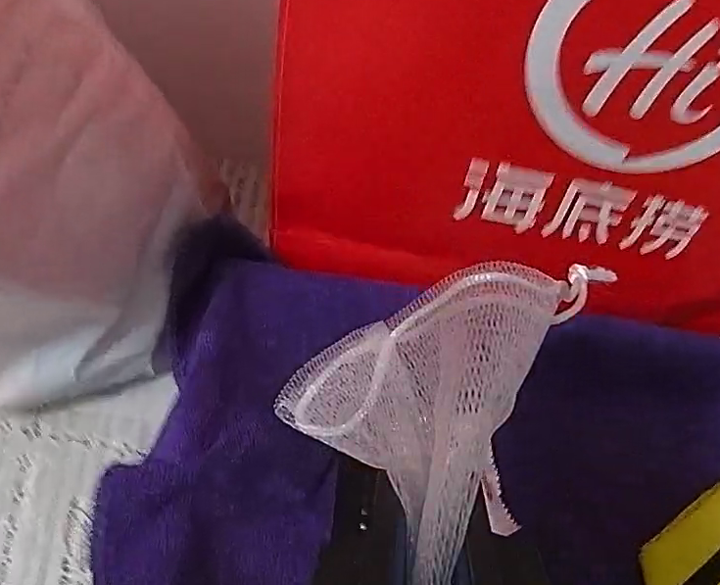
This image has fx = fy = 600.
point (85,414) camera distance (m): 0.23
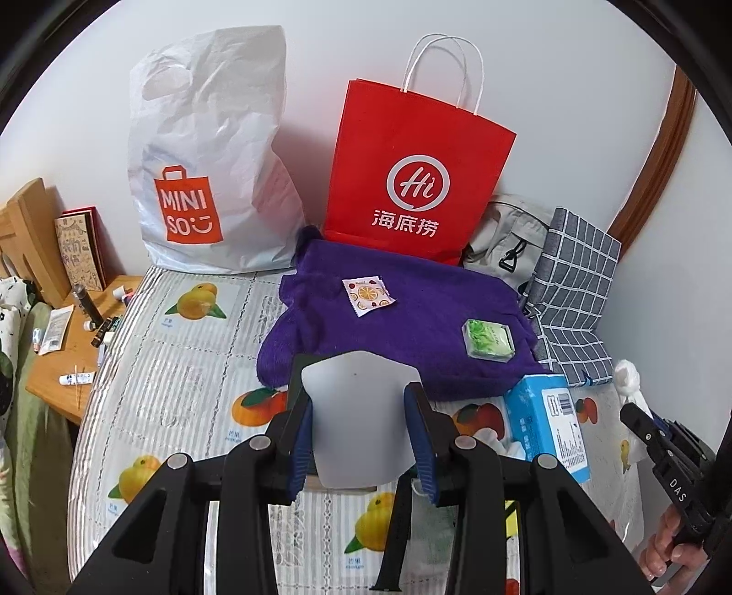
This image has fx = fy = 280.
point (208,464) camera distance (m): 0.07
